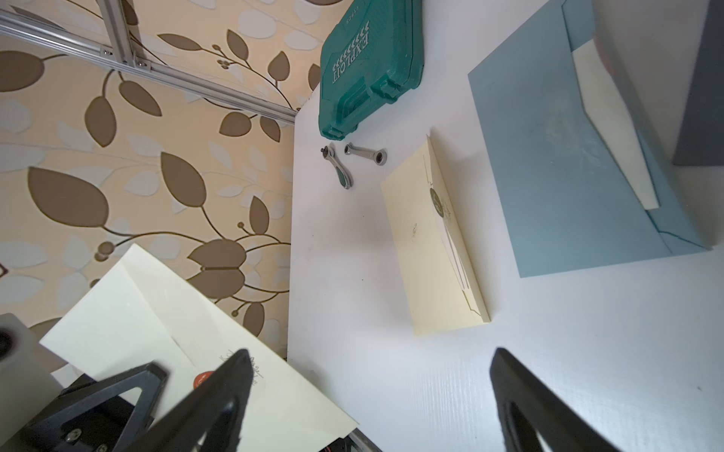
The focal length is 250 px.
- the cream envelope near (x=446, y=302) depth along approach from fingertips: 16.3 cm.
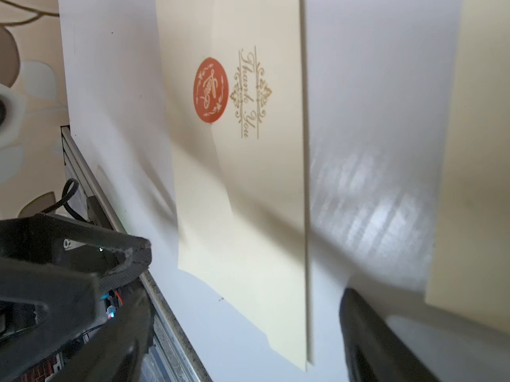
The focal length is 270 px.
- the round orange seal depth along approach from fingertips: 7.4 cm.
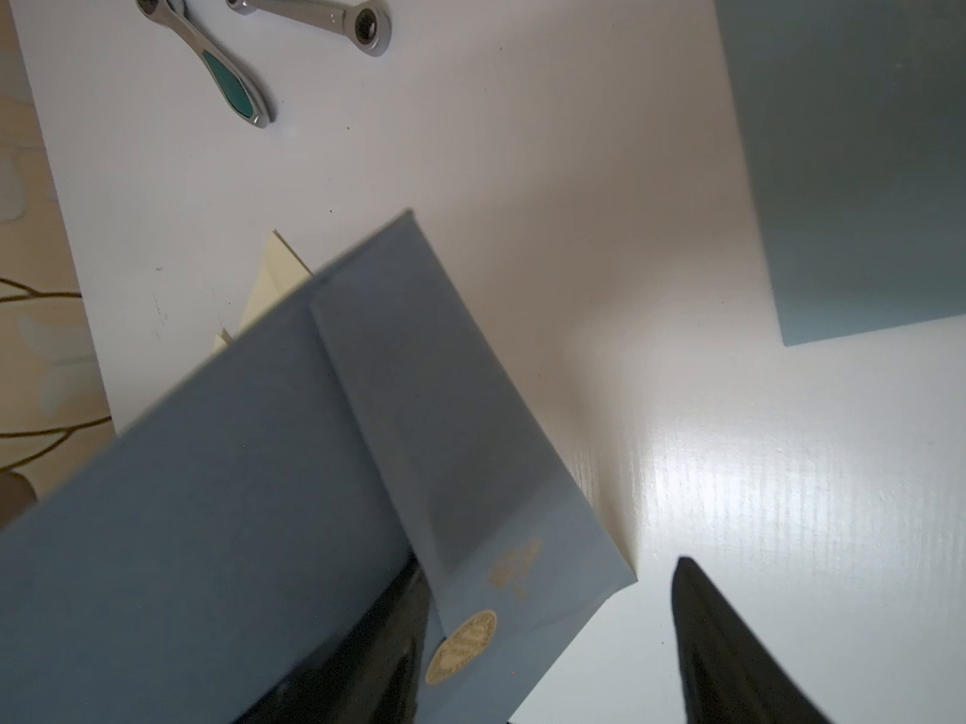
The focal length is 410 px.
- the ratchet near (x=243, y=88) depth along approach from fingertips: 25.5 cm.
